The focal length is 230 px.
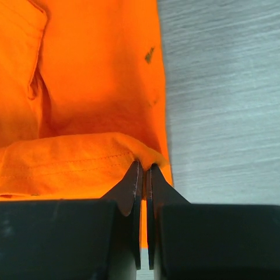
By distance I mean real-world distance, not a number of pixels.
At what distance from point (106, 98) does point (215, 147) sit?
0.345 ft

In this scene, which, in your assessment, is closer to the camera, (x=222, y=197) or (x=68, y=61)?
(x=68, y=61)

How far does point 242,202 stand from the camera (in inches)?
8.78

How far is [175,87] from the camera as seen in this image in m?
0.188

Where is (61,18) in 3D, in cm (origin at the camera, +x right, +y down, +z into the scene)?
(-5.9, -9.1, 17.3)

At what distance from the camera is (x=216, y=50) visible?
17.2 centimetres

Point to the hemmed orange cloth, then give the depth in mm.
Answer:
(72, 167), 154 mm

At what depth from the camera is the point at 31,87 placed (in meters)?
0.191

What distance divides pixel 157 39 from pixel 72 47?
0.067 metres

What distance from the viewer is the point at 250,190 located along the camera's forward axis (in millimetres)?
216

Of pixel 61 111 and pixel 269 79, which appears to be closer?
pixel 269 79

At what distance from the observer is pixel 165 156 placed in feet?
0.673

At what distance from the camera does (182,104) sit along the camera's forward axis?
0.634ft

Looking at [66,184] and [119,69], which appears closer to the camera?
[66,184]

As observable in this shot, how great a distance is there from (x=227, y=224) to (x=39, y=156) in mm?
151

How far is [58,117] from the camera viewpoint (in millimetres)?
207

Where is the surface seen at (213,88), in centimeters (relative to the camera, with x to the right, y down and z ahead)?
(6.0, -4.2, 18.4)

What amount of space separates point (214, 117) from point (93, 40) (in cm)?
11.6
